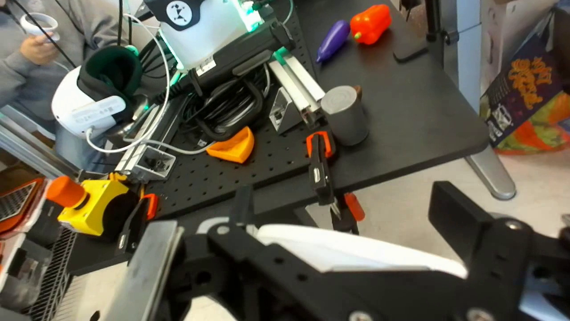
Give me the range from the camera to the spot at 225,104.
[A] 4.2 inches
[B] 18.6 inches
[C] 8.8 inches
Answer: B
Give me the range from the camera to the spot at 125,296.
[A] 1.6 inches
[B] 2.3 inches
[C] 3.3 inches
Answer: C
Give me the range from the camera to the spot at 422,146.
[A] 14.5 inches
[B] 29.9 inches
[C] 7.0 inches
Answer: A
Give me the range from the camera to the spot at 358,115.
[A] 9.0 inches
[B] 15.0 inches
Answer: B
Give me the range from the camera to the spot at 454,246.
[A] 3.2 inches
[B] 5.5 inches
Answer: B
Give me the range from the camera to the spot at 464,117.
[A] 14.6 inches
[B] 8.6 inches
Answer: A
